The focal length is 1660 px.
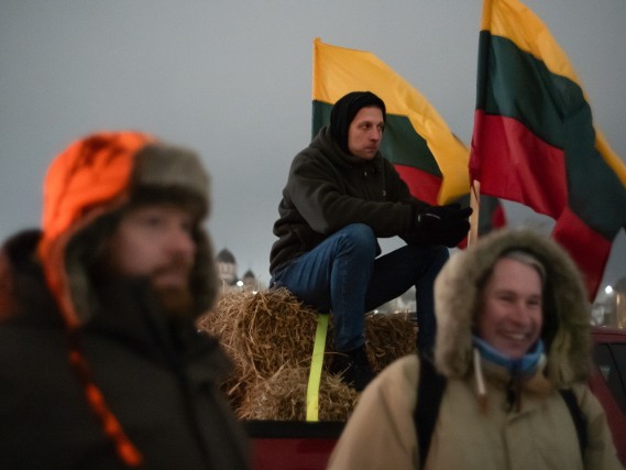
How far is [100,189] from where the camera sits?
140 inches

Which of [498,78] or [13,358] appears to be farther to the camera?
[498,78]

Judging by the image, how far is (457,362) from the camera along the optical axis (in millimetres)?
5507

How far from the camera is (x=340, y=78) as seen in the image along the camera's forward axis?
48.8 feet

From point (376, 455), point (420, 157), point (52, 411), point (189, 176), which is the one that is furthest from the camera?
point (420, 157)

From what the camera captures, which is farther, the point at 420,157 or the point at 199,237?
the point at 420,157

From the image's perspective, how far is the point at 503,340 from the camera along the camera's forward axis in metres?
5.75

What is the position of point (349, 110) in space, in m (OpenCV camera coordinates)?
(0.20, -0.67, 8.95)

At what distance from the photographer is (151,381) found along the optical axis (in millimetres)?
3425

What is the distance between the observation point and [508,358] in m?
5.62

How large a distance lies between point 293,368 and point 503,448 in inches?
116

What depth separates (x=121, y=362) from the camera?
133 inches

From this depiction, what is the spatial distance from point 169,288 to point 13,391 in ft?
2.12

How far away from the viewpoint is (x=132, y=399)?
11.0ft

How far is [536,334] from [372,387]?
69 cm

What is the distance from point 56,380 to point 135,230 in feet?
1.72

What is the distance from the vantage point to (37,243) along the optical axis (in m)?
3.64

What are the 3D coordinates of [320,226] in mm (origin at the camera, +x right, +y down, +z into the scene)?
(39, -44, 8351)

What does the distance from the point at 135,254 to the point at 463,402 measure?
2.09 m

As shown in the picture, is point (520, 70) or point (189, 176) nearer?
point (189, 176)

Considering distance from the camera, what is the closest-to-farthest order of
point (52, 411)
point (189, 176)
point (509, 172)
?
point (52, 411) < point (189, 176) < point (509, 172)

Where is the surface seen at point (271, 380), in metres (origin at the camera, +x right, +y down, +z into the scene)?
(-0.20, 0.69, 7.86)

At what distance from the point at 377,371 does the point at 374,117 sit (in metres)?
1.37
